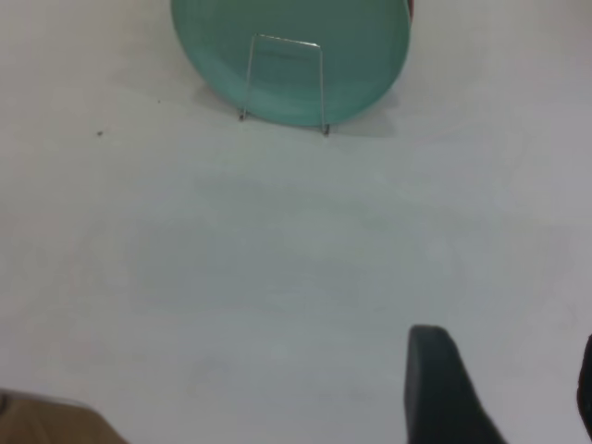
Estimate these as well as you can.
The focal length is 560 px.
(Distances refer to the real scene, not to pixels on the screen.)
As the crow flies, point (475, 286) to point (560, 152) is 7.0 inches.
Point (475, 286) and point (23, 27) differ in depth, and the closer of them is point (475, 286).
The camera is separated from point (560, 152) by 21.7 inches.
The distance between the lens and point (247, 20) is 20.1 inches.
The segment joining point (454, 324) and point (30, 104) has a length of 17.4 inches.
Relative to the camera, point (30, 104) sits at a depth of 21.7 inches.
